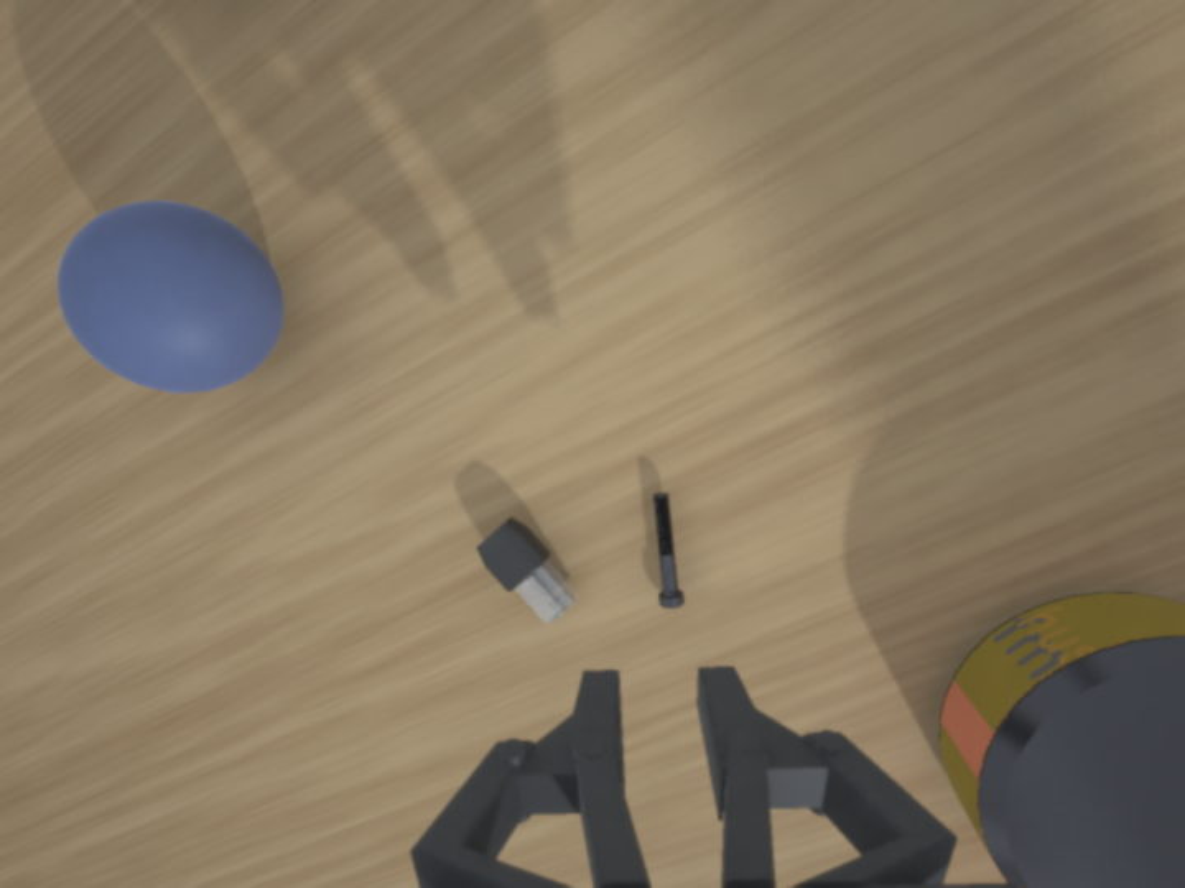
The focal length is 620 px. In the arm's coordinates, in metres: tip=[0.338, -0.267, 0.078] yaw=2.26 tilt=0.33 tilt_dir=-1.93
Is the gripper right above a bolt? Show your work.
Bolt: pixel (667, 555)
Going straight down, the gripper lands at: (670, 604)
Gap right in the picture ≈ -0.001 m
Gap up in the picture ≈ 0.015 m
Picture right, in the arm's axes = (cos(yaw), sin(yaw)) = (cos(2.26), sin(2.26)) = (-0.636, 0.772)
Picture up, in the arm's axes = (-sin(yaw), cos(yaw)) = (-0.772, -0.636)
Move = gap right × picture right + gap up × picture up = -0.001 × (-0.636, 0.772) + 0.015 × (-0.772, -0.636) = (-0.011, -0.010) m
New position = tip + move = (0.338, -0.267) + (-0.011, -0.010) = (0.327, -0.277) m
Distance to move = √((-0.011)² + (-0.010)²) = 0.015 m
Lined up (within 0.02 m)? 0.015 < 0.02, so yes
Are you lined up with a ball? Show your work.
Ball: pixel (170, 296)
Going straight down, the gripper lands at: (670, 604)
Gap right in the picture ≈ -0.120 m
Gap up in the picture ≈ 0.092 m
Picture right, in the arm's axes = (cos(yaw), sin(yaw)) = (cos(2.26), sin(2.26)) = (-0.636, 0.772)
Picture up, in the arm's axes = (-sin(yaw), cos(yaw)) = (-0.772, -0.636)
Move = gap right × picture right + gap up × picture up = -0.120 × (-0.636, 0.772) + 0.092 × (-0.772, -0.636) = (0.005, -0.151) m
New position = tip + move = (0.338, -0.267) + (0.005, -0.151) = (0.343, -0.418) m
Distance to move = √(0.005² + (-0.151)²) = 0.151 m
Lined up (within 0.02 m)? 0.151 ≥ 0.02, so no
